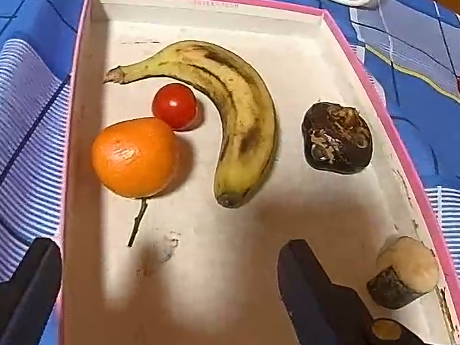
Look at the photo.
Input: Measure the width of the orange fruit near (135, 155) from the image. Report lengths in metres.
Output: 0.039 metres
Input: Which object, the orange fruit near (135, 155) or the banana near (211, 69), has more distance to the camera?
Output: the banana
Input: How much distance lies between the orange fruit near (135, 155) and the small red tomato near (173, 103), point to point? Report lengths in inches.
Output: 2.1 inches
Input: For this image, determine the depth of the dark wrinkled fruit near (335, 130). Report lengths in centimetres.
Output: 22.5 centimetres
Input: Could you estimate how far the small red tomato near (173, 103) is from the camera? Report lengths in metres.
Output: 0.226 metres
